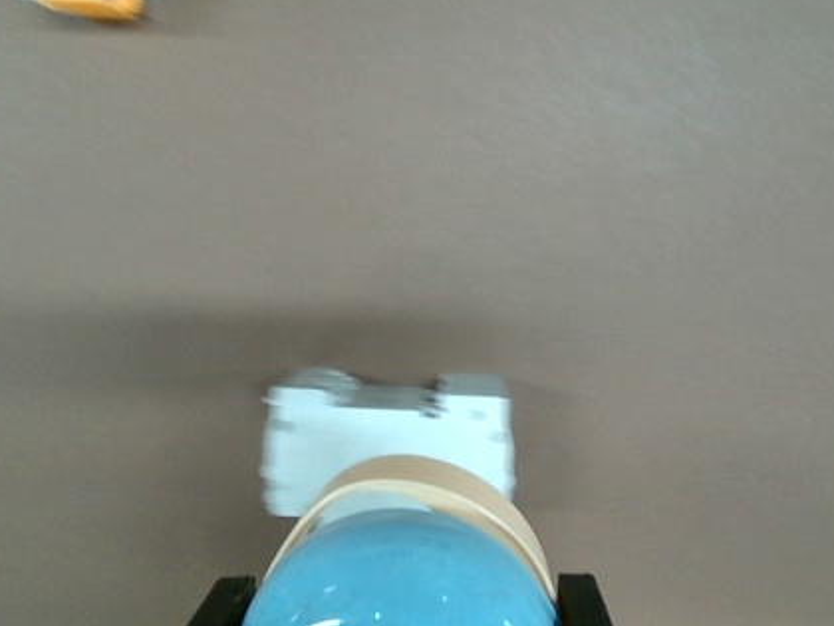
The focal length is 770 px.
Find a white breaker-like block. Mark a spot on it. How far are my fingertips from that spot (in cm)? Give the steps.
Where the fingertips would meet: pixel (404, 609), depth ~ 16.4 cm
White breaker-like block: pixel (328, 424), depth ~ 24.1 cm
Forward = object depth - fingertip depth = 24.1 - 16.4 = 7.7 cm
Right of the fingertips ~ -2.9 cm
Down from the fingertips ~ -3.0 cm
Straight-line distance = sqrt(forward**2 + right**2 + down**2) = sqrt(7.7**2 + (-2.9)**2 + (-3.0)**2) = 8.8 cm
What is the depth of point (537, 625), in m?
0.127
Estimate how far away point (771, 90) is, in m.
0.260
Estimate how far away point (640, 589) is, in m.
0.286
